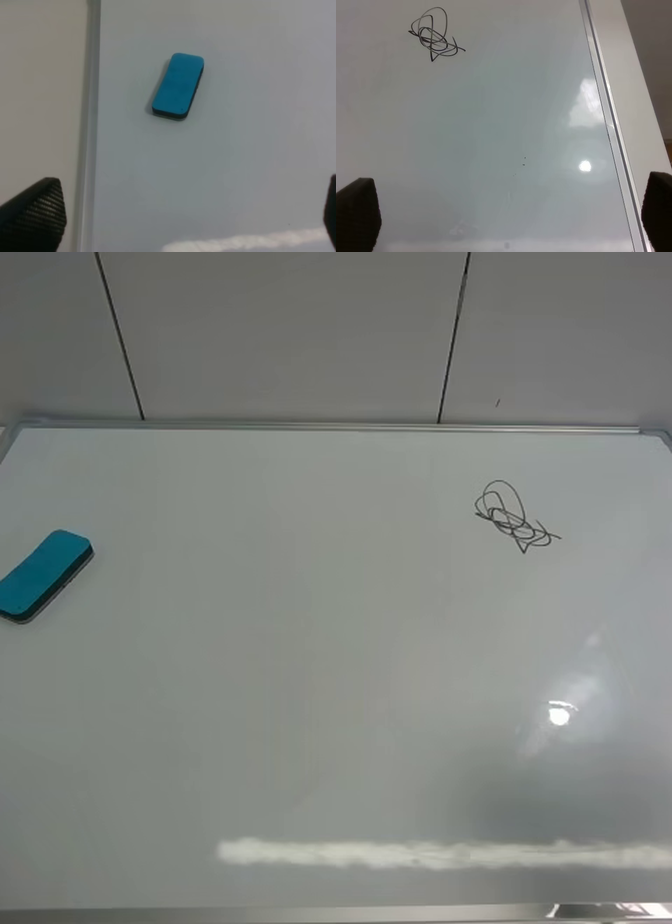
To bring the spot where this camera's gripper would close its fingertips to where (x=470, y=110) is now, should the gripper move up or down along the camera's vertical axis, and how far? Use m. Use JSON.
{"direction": "up", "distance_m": 0.054}

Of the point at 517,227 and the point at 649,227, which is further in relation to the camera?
the point at 517,227

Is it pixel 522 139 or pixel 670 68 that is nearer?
pixel 522 139

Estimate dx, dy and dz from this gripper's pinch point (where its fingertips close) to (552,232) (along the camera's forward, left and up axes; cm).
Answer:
(23.6, -5.1, -8.6)

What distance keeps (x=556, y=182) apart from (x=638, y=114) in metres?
0.164

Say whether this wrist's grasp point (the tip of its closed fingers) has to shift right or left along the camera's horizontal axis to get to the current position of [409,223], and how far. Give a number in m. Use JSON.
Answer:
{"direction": "left", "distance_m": 0.107}

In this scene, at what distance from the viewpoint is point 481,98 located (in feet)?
1.448

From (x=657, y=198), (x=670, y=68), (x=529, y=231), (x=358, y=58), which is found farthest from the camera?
(x=670, y=68)

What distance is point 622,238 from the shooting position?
356mm

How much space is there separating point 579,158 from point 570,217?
0.260ft

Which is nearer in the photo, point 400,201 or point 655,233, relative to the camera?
point 655,233

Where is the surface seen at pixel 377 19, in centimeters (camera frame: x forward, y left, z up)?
(50.7, 19.9, 17.2)

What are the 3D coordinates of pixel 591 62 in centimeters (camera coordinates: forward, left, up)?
(49.3, -13.6, 10.1)

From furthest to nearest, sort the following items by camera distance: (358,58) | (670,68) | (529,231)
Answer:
1. (670,68)
2. (358,58)
3. (529,231)

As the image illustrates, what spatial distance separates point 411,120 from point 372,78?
9.1 centimetres

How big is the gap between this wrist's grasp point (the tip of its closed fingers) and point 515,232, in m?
0.249

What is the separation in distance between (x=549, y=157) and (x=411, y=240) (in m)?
0.189

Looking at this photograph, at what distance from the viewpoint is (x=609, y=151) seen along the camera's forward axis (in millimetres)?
417

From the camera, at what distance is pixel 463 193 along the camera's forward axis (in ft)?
1.224

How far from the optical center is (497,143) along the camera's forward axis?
408 millimetres

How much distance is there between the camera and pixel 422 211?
35.7 centimetres

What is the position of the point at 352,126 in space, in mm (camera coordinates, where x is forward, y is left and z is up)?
(403, 190, 2)

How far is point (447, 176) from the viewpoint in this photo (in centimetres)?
38.2

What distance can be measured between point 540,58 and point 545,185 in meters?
0.205

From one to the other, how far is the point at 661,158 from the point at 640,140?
1.35 inches

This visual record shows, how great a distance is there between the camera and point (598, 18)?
552 millimetres

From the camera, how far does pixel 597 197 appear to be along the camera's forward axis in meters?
0.382
